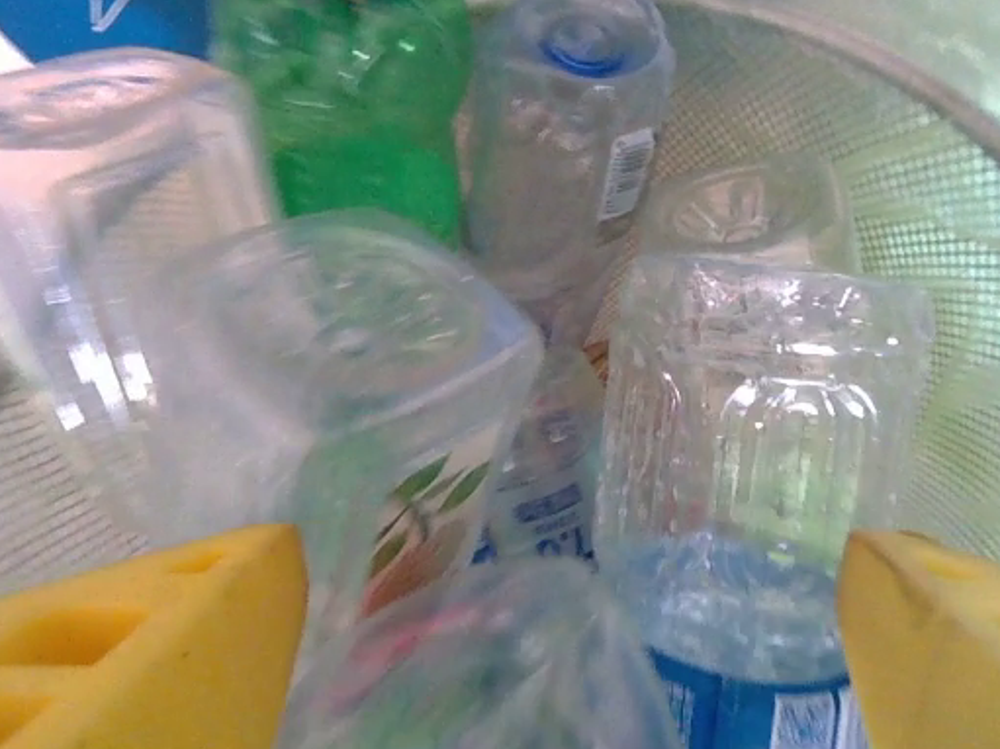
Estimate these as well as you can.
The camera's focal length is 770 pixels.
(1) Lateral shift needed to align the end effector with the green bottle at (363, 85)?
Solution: 5 centimetres left.
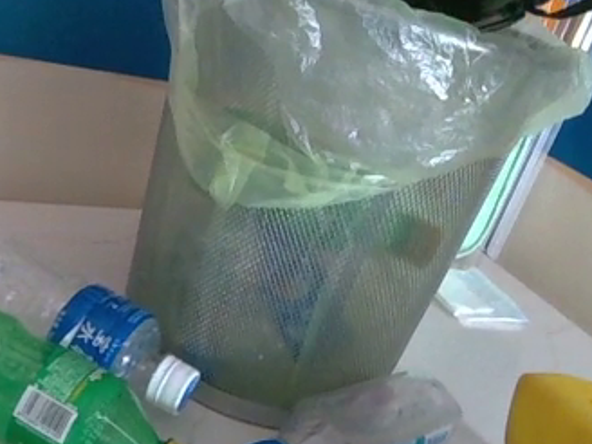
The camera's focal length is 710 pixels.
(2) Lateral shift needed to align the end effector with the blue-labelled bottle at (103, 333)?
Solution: 7 centimetres left.
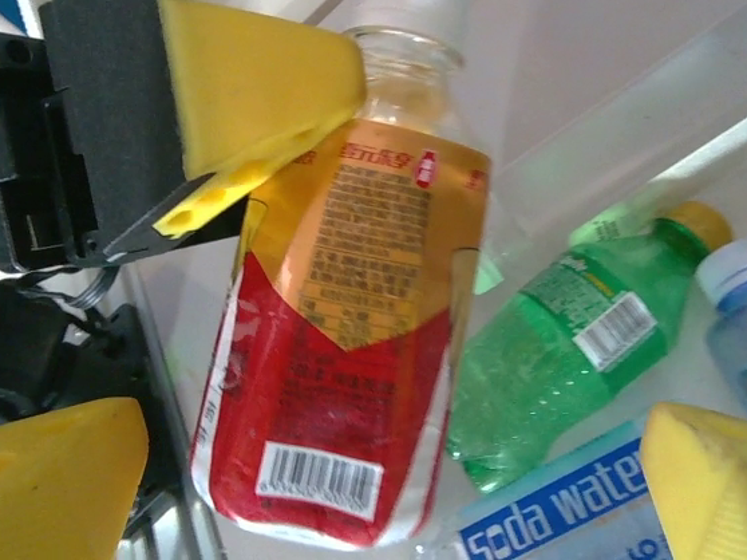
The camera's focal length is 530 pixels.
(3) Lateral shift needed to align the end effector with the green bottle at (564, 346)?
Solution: 7 centimetres right.
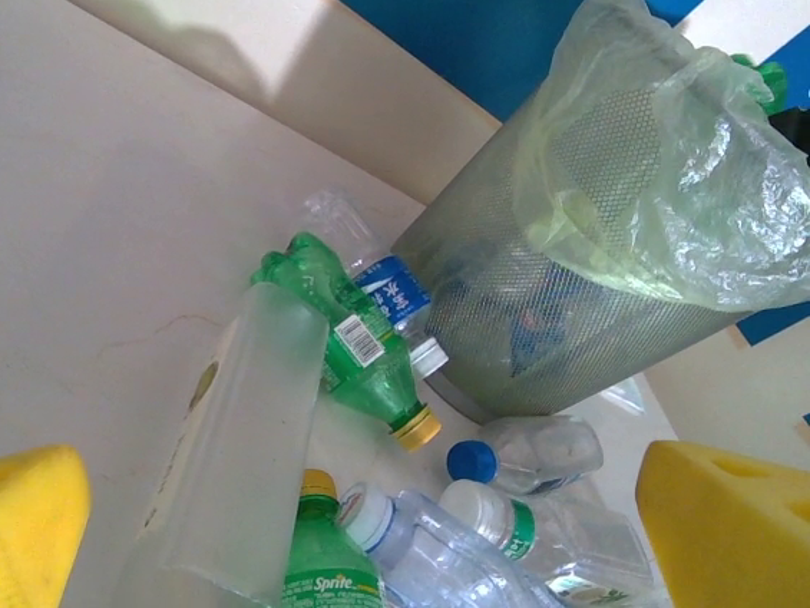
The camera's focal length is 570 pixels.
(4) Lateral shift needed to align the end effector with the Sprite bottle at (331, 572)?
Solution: 1 centimetre left.
